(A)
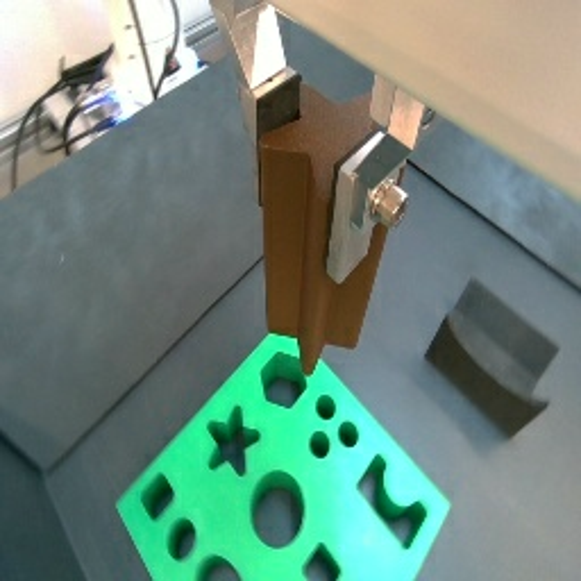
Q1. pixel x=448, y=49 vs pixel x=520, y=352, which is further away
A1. Pixel x=520, y=352.

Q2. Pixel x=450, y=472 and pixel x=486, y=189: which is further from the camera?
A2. Pixel x=486, y=189.

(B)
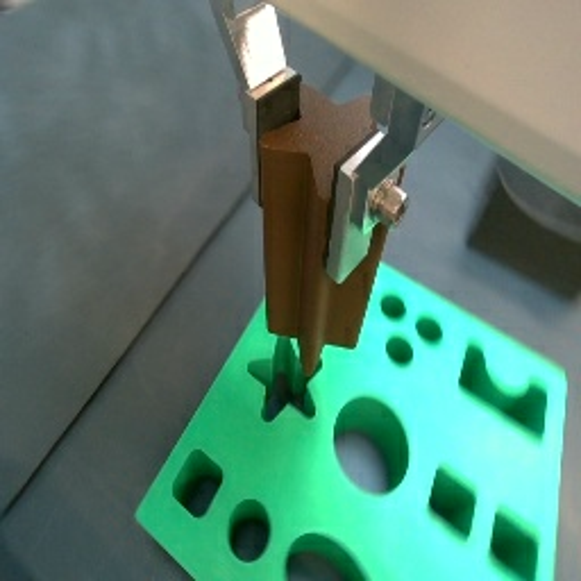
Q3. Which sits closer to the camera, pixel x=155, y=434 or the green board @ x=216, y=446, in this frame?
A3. The green board @ x=216, y=446.

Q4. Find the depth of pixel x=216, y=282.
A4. Around 14.2 inches.

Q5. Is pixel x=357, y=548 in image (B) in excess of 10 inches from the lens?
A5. No.

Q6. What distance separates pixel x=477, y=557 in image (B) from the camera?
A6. Around 8.5 inches.

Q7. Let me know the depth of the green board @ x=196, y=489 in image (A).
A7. Around 13.7 inches.

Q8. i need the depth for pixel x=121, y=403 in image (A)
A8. Around 17.2 inches.

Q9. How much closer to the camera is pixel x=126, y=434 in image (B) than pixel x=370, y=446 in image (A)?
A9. 3.2 inches.

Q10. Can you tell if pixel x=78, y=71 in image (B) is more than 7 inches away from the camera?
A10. Yes.

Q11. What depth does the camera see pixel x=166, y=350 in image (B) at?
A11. Around 12.7 inches.

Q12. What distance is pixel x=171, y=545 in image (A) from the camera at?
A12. Around 13.3 inches.

